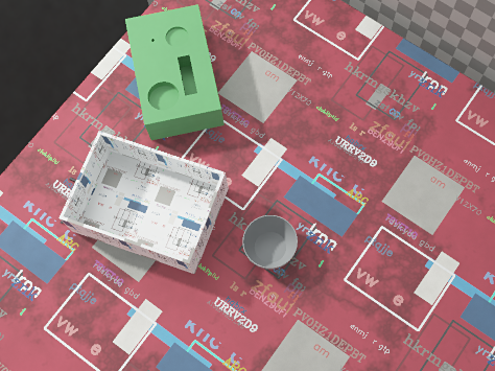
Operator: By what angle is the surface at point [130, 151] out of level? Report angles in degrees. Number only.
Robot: 90
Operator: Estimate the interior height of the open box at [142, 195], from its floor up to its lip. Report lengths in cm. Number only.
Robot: 6.6
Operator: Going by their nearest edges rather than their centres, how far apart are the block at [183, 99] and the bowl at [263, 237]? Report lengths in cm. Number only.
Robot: 17.5
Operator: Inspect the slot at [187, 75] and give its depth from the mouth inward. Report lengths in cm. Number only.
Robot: 3.4
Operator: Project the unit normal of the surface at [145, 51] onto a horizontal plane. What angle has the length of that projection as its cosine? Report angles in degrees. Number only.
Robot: 90
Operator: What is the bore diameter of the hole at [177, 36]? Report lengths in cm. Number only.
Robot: 3.6
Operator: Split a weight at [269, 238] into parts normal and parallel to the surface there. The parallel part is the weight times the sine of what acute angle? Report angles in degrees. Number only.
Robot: 0
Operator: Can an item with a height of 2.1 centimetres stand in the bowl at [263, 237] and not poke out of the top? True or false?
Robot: true
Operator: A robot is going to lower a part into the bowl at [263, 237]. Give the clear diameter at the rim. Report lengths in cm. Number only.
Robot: 7.8
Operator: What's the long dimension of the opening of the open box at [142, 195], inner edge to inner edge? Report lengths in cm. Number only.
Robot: 19.3
